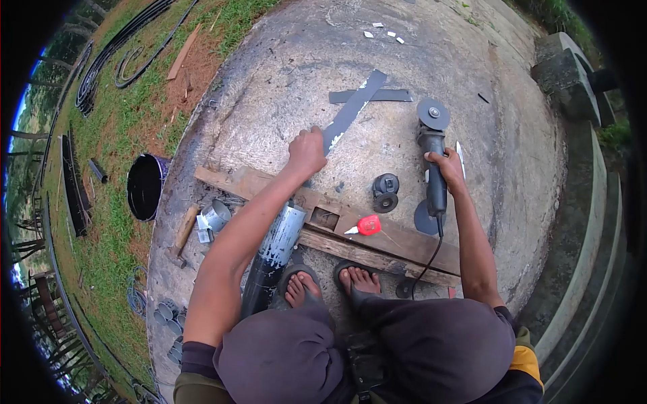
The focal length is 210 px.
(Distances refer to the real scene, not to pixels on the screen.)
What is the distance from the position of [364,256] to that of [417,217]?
0.593 ft

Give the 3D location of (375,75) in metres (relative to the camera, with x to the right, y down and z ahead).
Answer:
(0.140, -0.349, 0.469)

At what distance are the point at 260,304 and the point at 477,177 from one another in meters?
0.670

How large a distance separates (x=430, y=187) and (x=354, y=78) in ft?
1.119

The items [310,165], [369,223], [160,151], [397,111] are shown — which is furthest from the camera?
[160,151]

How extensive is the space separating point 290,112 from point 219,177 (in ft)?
0.785

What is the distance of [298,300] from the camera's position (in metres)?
0.478

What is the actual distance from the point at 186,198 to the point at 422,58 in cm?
81.0

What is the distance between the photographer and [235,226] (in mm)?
284

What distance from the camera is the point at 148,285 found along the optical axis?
49.6 centimetres

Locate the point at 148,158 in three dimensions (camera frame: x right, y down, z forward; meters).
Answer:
(-0.895, -0.237, 0.756)

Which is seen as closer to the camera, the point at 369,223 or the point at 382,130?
the point at 369,223

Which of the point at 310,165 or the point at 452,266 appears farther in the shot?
the point at 452,266

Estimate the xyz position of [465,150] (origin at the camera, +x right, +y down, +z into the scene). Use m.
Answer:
(0.410, -0.156, 0.480)

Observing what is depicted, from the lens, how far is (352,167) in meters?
0.500

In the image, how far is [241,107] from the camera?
483 millimetres

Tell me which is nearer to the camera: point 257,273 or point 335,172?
point 257,273

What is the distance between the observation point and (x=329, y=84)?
0.479 meters

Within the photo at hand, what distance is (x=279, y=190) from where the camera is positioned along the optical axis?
337 millimetres

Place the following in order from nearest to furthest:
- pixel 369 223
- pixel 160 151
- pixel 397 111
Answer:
pixel 369 223, pixel 397 111, pixel 160 151

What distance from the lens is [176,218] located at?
497 millimetres

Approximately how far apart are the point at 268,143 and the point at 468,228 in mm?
497

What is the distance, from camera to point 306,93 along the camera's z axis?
483 mm
